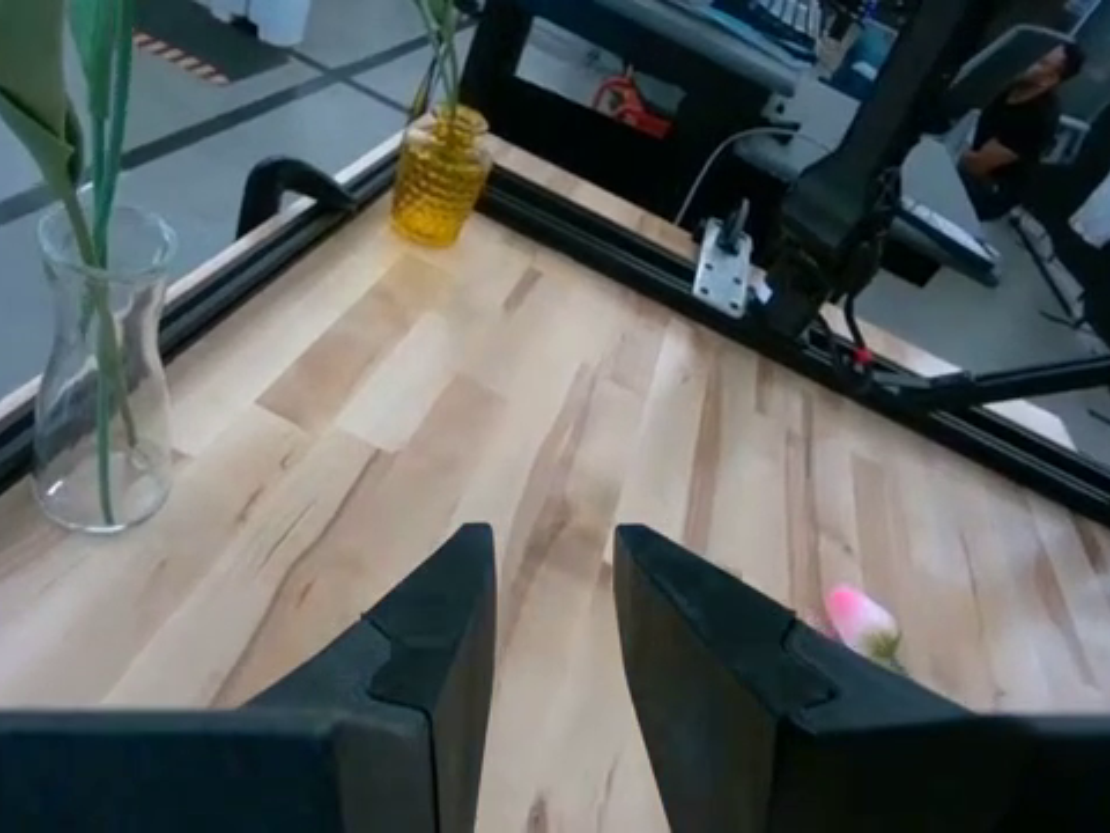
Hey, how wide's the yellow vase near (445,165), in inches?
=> 2.7 inches, roughly.
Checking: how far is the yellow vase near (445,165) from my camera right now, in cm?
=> Looks like 57.5 centimeters.
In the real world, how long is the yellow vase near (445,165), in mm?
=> Roughly 104 millimeters.
